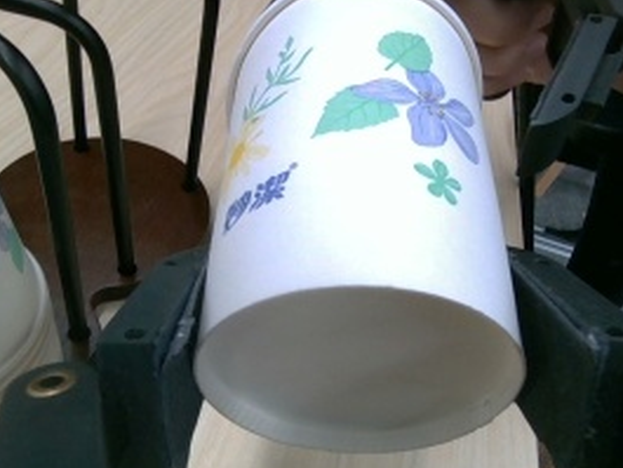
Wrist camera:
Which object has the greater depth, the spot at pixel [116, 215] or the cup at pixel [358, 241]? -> the spot at pixel [116, 215]
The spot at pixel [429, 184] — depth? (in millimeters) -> 69 mm
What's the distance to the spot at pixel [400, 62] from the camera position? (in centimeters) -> 8.5 cm
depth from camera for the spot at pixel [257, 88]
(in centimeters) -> 9.2 cm
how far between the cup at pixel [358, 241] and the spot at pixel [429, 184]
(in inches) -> 0.6 in
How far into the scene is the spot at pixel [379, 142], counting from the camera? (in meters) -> 0.072 m
